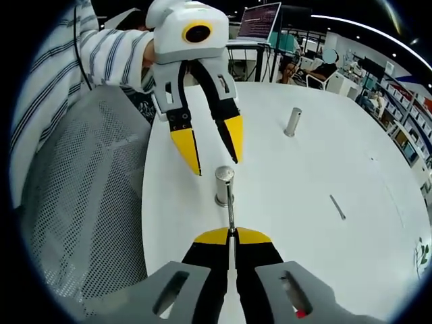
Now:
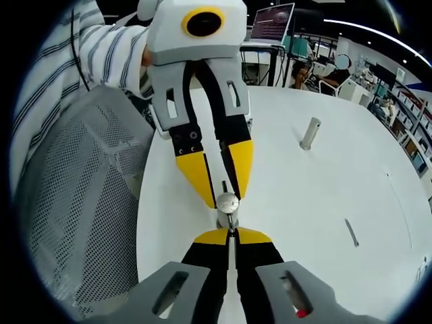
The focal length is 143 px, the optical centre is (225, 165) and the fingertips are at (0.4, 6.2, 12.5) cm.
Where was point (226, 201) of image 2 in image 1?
[223, 172]
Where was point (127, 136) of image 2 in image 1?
[127, 132]
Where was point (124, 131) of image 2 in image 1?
[125, 128]
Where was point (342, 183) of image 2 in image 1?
[325, 164]
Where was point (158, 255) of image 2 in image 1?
[162, 245]
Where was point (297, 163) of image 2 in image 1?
[282, 148]
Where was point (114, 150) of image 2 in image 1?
[116, 145]
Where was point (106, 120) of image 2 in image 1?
[108, 117]
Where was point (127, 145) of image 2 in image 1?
[128, 140]
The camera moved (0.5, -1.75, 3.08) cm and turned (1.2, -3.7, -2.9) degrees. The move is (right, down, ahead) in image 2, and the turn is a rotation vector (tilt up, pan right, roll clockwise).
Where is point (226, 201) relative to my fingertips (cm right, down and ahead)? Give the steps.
Same point in image 1: (223, 172)
Lens distortion: small
Without the rotation = (223, 172) rotated by (-1.2, 3.7, 2.9) degrees = (232, 175)
Parallax in y = 175 - 201 = -26 px
Pixels from centre = 175 - 165 = 10 px
Depth = (focal length · move down - pixels from centre · move ahead) / parallax = (143 · (-1.75) - 10 · 3.08) / (-26) = (-250.25 - 30.8) / (-26) = -281.05 / (-26) = 10.8 cm
Right of the camera = (x - centre x) · depth / focal length = (226 - 225) · 10.8 / 143 = 0.1 cm
Down from the camera = (y - centre y) · depth / focal length = (201 - 165) · 10.8 / 143 = 2.7 cm
Offset = (right, down, depth) - fingertips = (0.1, 2.7, 10.8) - (0.4, 6.2, 12.5) = (-0.3, -3.5, -1.7) cm
Between the fingers? no
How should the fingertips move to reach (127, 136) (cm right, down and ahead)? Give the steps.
Same point in image 1: (127, 132)
Lens distortion: large, but it mostly cancels out here
Without the rotation = (127, 132) rotated by (-1.2, 3.7, 2.9) degrees = (142, 132)
Parallax in x = 142 - 127 = 15 px
Pixels from centre = 142 - 225 = -83 px
Depth = (focal length · move right - pixels from centre · move ahead) / parallax = (143 · 0.5 - (-83) · 3.08) / 15 = (71.5 - (-255.64)) / 15 = 327.14 / 15 = 21.8 cm
Right of the camera ≈ -18.3 cm
Down from the camera ≈ -5.3 cm
Offset = (right, down, depth) - fingertips = (-18.3, -5.3, 21.8) - (0.4, 6.2, 12.5) = (-18.7, -11.5, 9.3) cm
Between the fingers? no
